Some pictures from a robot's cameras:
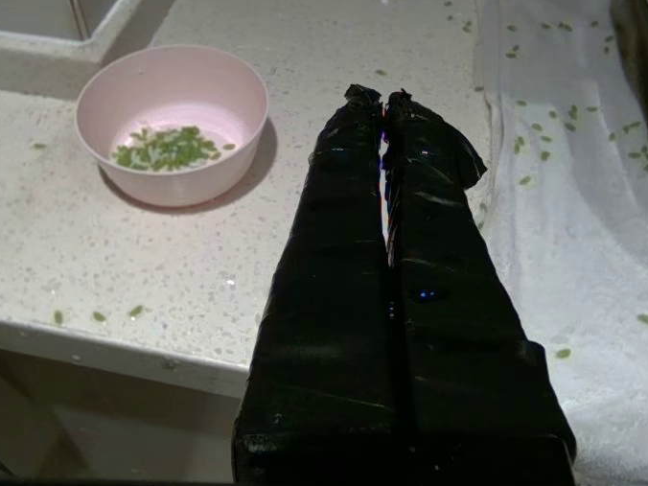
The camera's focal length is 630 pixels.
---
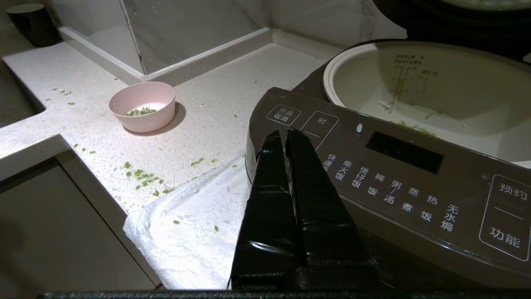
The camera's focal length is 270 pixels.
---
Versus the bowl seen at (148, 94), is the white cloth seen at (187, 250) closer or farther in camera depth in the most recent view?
closer
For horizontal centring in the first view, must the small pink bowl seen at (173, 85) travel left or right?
right
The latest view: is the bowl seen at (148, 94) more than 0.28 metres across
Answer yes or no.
no
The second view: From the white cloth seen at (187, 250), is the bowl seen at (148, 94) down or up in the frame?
up
